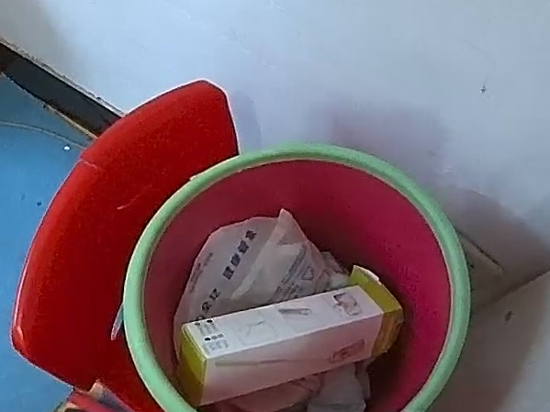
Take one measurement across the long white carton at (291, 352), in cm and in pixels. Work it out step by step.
Actual span ≈ 6.6 cm
Endpoints: (280, 303), (298, 380)
Apparent span = sqrt((298 - 280)^2 + (380 - 303)^2) = 79 px
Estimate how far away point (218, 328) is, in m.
0.414
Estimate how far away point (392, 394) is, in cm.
48.7
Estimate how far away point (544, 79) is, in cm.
35.3
